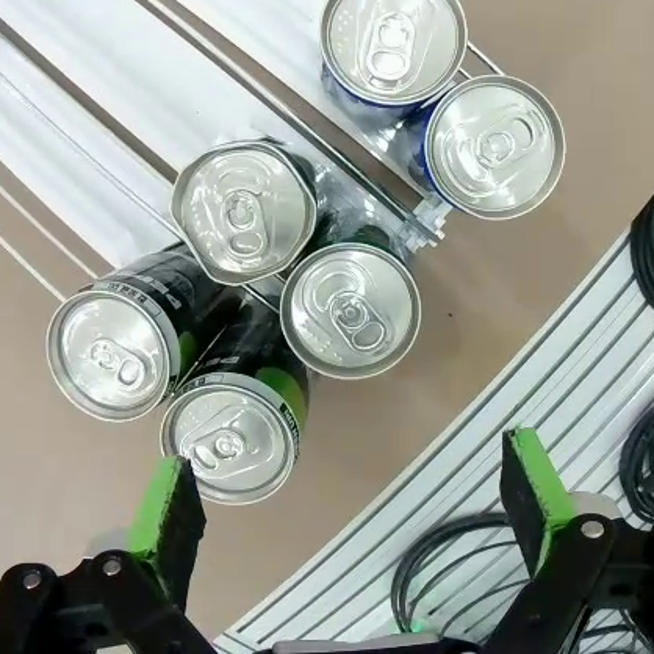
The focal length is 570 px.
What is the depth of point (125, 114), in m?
0.31
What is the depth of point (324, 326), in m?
0.20
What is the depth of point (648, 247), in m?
0.48
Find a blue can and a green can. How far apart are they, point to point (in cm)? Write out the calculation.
Blue can: at (393, 35), depth: about 18.2 cm
Green can: at (237, 418), depth: about 20.5 cm
Gap in the image plane: about 14.8 cm
Depth gap = 20.5 - 18.2 = 2.3 cm
Distance = sqrt(gap in the image plane^2 + depth gap^2) = sqrt(14.8^2 + 2.3^2) = 15.0 cm
